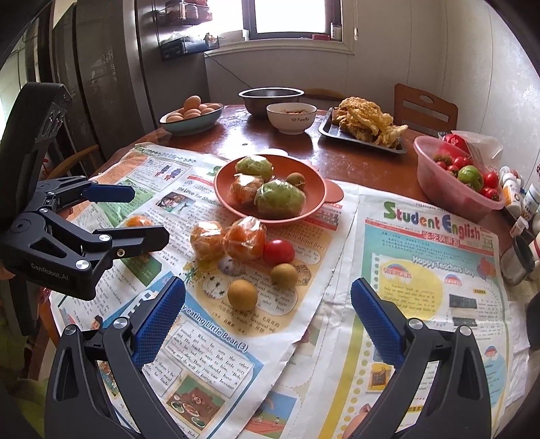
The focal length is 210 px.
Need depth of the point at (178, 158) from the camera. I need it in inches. 14.8
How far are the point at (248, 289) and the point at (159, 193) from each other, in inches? 9.2
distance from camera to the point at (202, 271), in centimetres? 20.1
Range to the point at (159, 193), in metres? 0.301
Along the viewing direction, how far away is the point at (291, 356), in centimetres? 14.1
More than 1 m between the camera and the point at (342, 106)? no
